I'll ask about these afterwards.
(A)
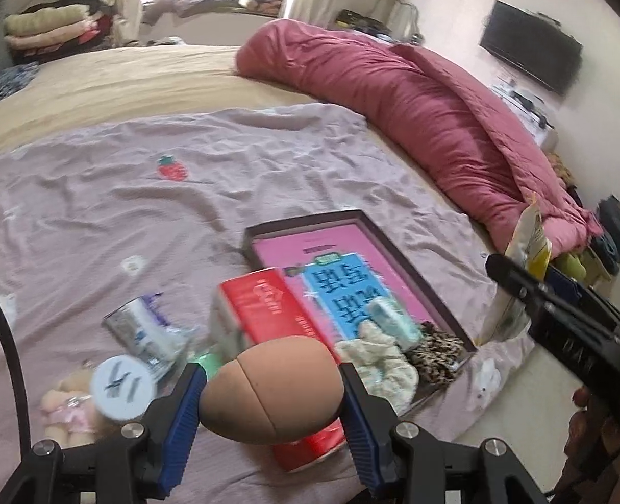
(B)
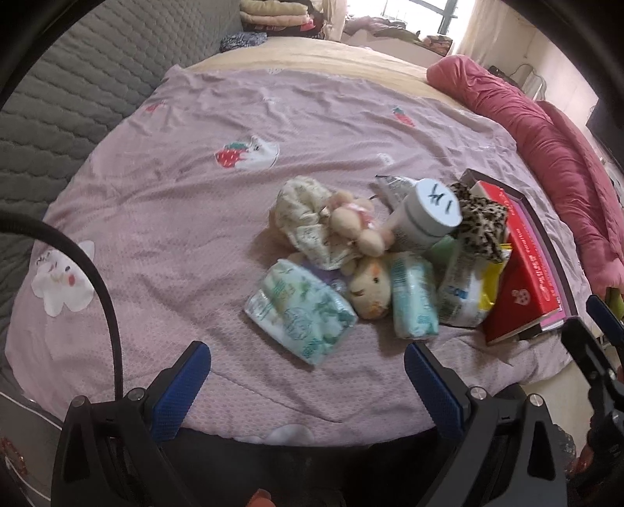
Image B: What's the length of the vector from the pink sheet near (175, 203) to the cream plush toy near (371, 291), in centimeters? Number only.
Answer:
23.0
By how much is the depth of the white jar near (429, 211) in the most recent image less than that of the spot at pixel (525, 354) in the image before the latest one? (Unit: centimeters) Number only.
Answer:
35.5
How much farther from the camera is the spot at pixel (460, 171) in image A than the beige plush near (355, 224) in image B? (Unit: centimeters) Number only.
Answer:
54.3
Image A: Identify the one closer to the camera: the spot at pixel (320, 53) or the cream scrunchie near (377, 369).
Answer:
cream scrunchie near (377, 369)
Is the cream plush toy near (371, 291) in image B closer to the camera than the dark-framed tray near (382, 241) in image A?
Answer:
yes
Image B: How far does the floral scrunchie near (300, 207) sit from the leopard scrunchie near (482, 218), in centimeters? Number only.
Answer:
15.2
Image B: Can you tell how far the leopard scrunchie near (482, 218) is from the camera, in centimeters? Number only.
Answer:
15.7
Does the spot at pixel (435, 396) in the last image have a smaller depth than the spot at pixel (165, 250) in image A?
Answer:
yes
